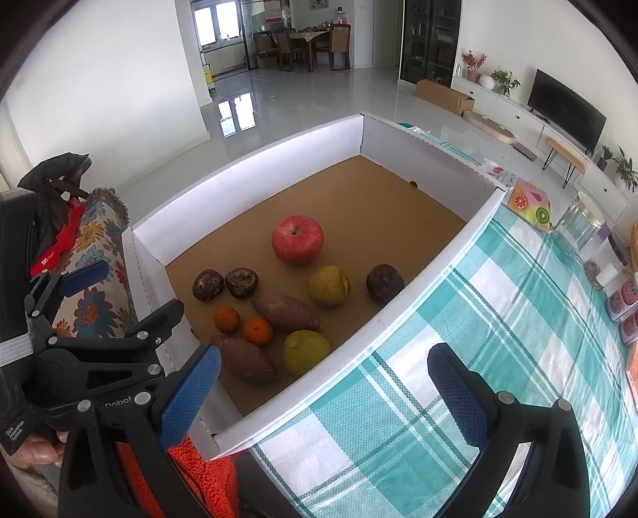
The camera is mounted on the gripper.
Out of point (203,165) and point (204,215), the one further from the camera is point (203,165).
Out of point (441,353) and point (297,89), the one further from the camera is point (297,89).
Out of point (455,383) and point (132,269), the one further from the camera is point (132,269).
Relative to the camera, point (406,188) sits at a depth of 41.1 centimeters.
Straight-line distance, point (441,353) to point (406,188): 38.5 centimeters.
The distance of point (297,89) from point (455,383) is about 326.0 centimeters.
